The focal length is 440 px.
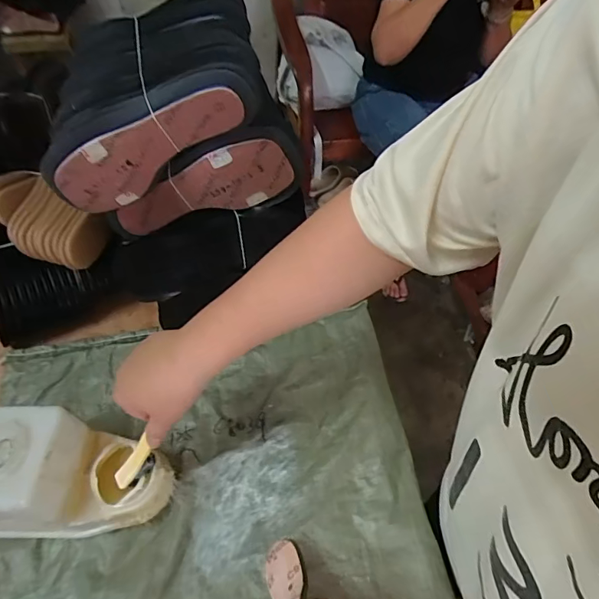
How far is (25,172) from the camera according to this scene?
2.059ft

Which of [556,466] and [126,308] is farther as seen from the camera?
[126,308]

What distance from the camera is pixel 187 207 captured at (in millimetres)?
554

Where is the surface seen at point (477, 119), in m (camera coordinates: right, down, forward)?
(0.110, -0.111, 0.272)

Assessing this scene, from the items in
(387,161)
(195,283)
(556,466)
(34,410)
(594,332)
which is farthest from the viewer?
(195,283)

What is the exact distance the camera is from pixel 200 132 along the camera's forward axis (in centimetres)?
47.9

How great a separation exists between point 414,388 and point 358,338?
81.2 cm

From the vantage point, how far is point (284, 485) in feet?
1.78

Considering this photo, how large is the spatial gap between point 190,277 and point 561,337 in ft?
1.47

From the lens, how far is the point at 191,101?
1.473 ft

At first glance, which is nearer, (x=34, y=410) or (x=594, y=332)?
(x=594, y=332)

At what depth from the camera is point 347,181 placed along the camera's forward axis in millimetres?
1795

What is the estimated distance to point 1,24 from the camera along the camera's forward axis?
4.300 feet

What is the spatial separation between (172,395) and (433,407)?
110.4 cm

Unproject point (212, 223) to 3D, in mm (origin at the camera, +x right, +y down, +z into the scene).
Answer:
(-109, -96, 556)

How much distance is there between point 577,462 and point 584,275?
3.65 inches

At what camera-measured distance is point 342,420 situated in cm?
58.2

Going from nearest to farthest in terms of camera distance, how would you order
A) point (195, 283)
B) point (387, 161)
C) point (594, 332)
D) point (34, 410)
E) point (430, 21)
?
point (594, 332)
point (387, 161)
point (34, 410)
point (195, 283)
point (430, 21)

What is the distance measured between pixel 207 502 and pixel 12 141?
1.793 feet

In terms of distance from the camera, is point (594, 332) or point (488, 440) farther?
point (488, 440)

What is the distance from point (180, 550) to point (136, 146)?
44.2 centimetres

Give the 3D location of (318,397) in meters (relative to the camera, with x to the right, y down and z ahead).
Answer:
(0.026, 0.134, 0.603)

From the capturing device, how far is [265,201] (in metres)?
0.56
